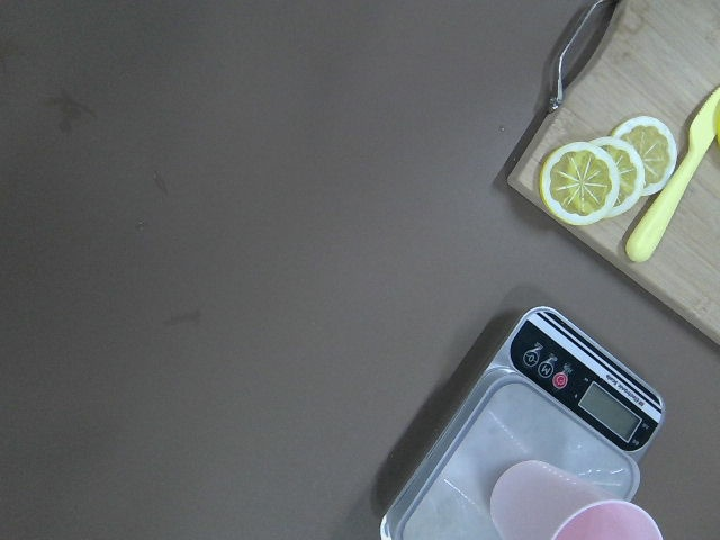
1. Is it the spot at (19, 78) or the spot at (291, 515) that's closer to the camera? Format: JSON
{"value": "spot at (19, 78)"}
2. From the camera, how far is the spot at (296, 63), in centimetres? Format: JSON
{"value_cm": 35.0}
3. The spot at (345, 429) — depth, in centimetres? Format: JSON
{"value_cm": 37.2}
4. What's the spatial distance between the spot at (161, 99) and the spot at (19, 78), in centimetres? Format: JSON
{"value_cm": 8.3}
5. how far is the spot at (345, 429) from the spot at (296, 63) in real life
(Unit: centimetres) Format: JSON
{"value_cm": 25.4}
6. Depth to the spot at (619, 226), please. (Unit: centimetres) Format: JSON
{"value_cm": 38.7}
7. How far does the spot at (368, 33) lie from the point of view of this shot, in centimetres? Format: JSON
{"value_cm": 35.8}
8. How far away does the spot at (161, 99) sit from the point where this was shot, in centimetres? Format: JSON
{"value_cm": 33.5}
